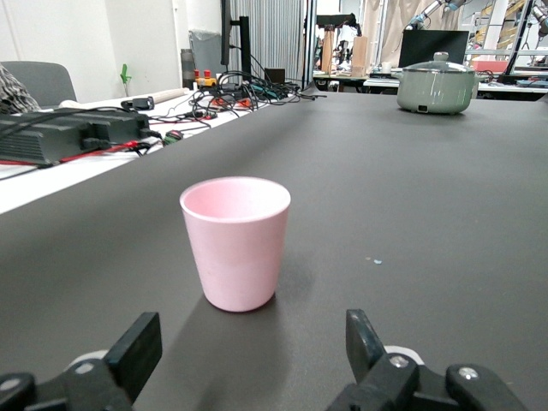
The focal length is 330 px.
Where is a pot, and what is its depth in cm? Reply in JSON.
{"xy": [438, 86], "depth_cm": 106.4}
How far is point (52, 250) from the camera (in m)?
0.319
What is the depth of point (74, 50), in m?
2.334
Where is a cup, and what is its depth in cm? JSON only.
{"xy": [244, 263], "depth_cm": 22.1}
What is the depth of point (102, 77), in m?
2.577
